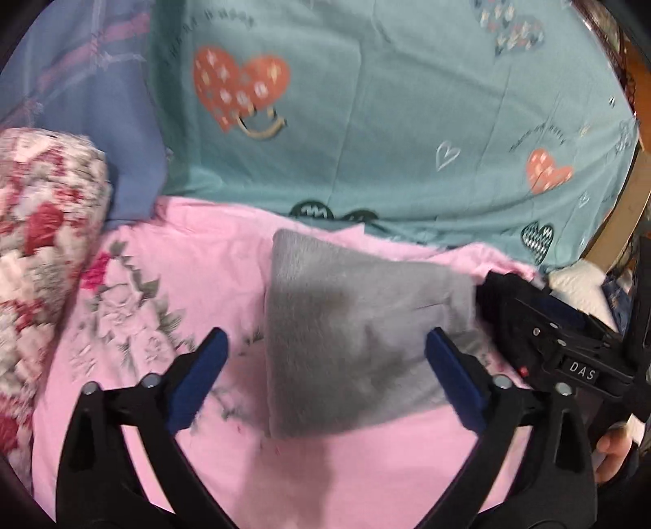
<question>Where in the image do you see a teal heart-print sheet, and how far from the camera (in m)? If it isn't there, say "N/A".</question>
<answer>column 407, row 122, 0.313 m</answer>
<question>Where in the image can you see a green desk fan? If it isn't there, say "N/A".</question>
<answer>N/A</answer>
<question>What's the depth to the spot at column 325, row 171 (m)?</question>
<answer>0.380 m</answer>
